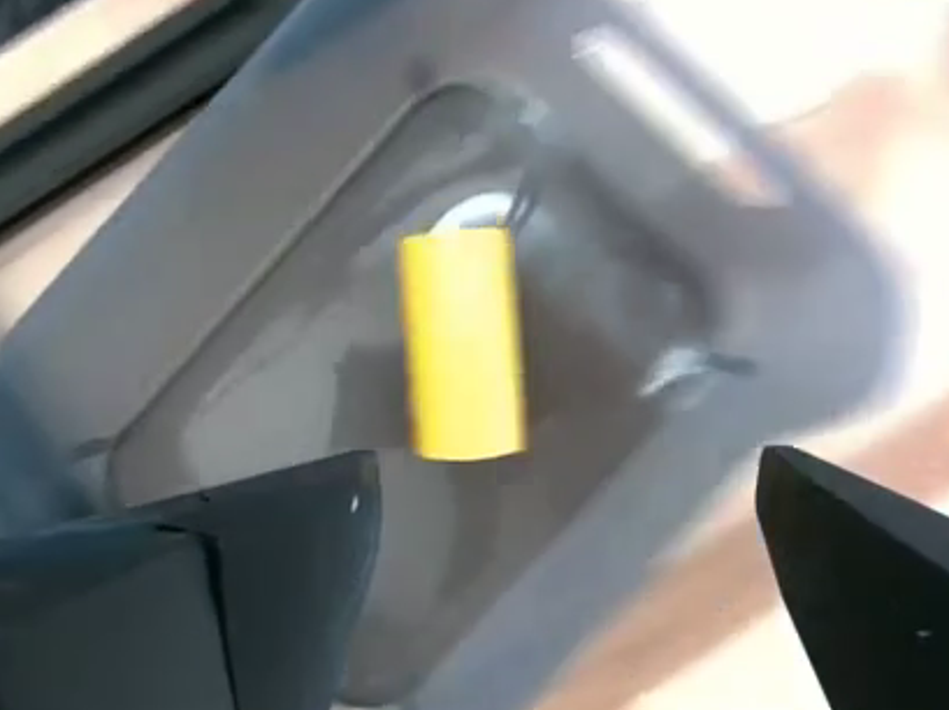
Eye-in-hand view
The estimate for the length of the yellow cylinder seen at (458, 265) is 63 mm.
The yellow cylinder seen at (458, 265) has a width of 31 mm.
